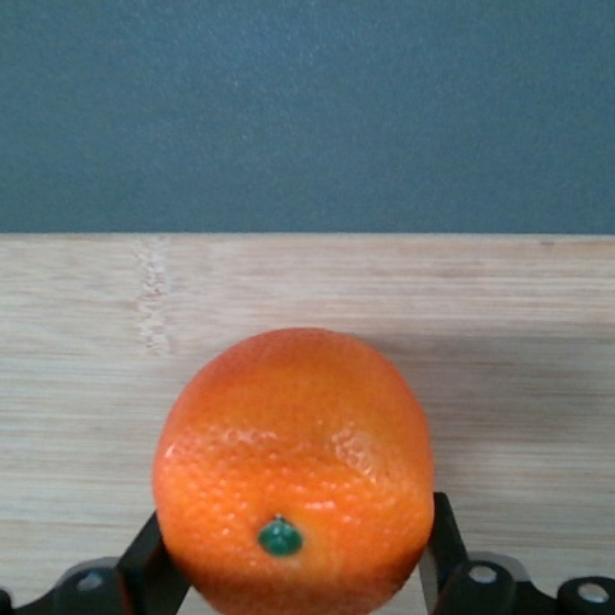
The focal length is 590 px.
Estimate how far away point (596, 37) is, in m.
0.161
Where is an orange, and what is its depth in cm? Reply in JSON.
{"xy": [294, 483], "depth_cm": 11.8}
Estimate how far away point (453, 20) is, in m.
0.163
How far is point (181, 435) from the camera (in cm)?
12.6
